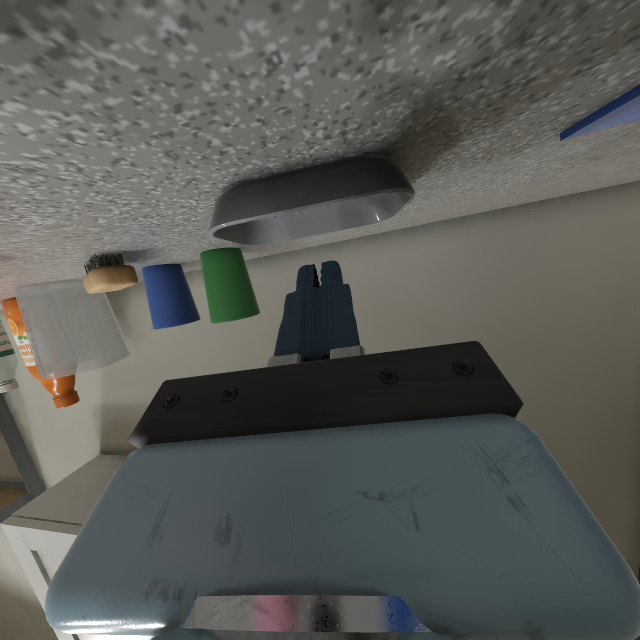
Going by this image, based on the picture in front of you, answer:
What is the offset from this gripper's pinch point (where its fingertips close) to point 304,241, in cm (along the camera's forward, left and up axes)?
(24.5, 2.7, 10.7)

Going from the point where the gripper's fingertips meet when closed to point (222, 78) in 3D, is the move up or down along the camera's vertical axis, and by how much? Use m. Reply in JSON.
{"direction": "up", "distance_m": 0.044}

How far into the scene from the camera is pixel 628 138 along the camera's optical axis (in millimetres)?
170

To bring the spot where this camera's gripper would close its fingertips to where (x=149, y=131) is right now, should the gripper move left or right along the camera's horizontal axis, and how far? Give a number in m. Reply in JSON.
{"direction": "left", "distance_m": 0.060}

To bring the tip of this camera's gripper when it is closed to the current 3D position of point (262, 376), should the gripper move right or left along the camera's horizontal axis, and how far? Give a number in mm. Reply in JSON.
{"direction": "left", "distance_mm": 18}

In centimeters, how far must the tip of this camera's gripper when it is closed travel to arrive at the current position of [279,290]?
38.7

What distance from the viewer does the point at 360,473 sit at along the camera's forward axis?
0.045 m

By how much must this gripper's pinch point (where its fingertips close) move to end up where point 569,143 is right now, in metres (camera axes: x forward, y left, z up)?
(0.009, -0.166, 0.095)

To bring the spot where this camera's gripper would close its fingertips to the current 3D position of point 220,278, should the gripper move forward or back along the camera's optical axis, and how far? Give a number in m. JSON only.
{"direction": "forward", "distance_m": 0.176}

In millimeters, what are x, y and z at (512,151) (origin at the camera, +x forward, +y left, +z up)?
(158, -127, 111)

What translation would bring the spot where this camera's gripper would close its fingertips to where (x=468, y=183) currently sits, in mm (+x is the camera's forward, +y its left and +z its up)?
(64, -133, 100)

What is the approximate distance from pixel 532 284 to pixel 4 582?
2456mm

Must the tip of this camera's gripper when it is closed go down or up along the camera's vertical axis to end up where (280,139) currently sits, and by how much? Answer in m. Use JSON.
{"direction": "up", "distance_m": 0.052}

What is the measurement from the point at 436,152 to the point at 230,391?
0.166m

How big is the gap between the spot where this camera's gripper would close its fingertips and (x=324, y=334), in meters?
0.066

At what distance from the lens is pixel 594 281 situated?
0.400 metres

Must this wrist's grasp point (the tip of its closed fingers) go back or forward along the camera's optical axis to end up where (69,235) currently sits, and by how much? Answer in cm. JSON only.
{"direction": "forward", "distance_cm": 2.2}

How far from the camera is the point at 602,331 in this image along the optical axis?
41.3 cm

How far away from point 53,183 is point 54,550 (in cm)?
88.5

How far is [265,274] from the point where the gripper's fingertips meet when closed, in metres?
0.400
